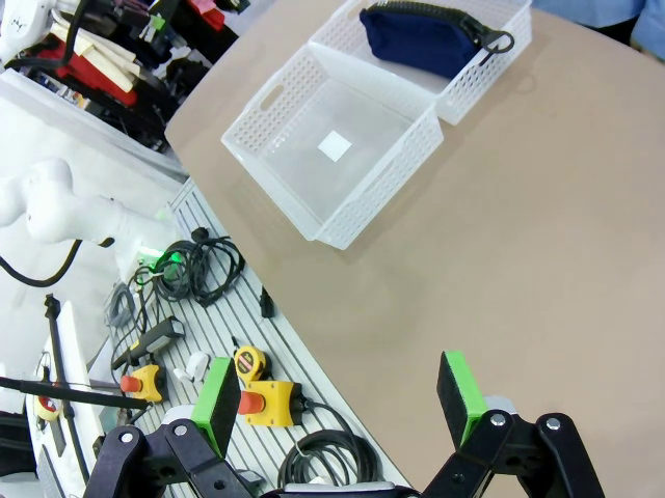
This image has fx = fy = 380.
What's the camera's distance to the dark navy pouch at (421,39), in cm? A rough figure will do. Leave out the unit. 45
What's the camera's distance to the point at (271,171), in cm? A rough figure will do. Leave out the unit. 59
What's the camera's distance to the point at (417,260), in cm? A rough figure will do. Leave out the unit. 42
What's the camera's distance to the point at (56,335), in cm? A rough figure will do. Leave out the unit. 92
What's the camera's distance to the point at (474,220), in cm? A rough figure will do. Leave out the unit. 40
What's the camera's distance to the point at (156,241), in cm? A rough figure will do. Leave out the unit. 86
